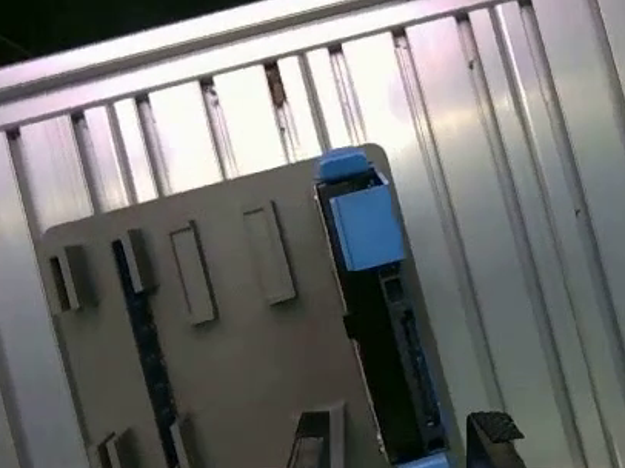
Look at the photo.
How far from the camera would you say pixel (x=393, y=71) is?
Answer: Approx. 36.4 cm.
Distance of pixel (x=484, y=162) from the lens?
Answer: Approx. 36.2 cm.
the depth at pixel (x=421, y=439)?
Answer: Approx. 21.0 cm.
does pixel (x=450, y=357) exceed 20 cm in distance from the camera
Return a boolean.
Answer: True
